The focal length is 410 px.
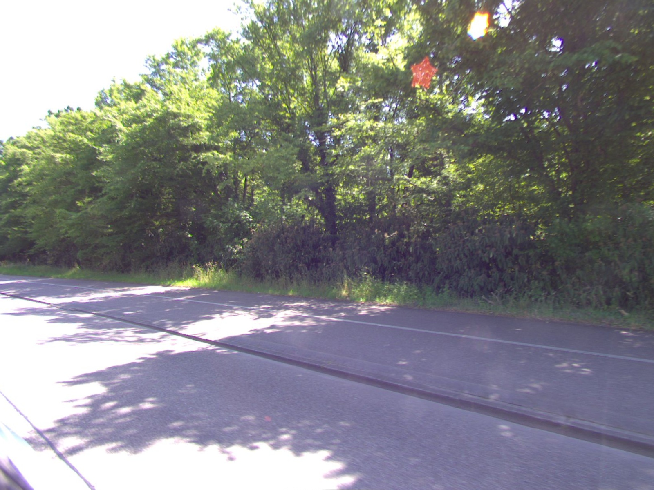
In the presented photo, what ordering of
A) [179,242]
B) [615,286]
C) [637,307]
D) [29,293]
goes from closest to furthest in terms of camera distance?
[637,307]
[615,286]
[29,293]
[179,242]

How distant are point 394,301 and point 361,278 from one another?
3.55m

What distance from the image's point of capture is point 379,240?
527 inches

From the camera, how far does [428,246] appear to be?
13759mm

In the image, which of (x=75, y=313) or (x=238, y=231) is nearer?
(x=75, y=313)

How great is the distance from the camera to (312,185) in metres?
14.8

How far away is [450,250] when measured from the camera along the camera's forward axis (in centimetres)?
1101

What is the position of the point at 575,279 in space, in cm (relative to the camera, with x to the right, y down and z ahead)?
(579, 77, 933)

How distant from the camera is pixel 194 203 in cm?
2779

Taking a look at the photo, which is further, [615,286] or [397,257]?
[397,257]

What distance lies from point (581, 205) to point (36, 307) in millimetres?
16212

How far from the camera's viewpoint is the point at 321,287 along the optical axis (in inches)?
524

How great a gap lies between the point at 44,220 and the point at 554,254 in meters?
39.8

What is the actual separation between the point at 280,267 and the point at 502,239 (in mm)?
7849

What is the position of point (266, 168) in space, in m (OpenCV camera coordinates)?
(-1.97, -2.45, 13.44)

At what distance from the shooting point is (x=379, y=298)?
10.9 meters

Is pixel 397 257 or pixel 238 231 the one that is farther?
pixel 238 231

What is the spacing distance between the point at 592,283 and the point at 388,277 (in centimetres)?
605

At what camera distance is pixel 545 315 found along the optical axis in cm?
775

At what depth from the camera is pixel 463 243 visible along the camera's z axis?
1080 cm

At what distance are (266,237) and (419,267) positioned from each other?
663 cm

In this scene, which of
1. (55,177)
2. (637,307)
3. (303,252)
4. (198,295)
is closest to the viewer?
(637,307)

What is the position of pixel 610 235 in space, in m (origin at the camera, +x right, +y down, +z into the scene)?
(6.23, -0.20, 8.79)
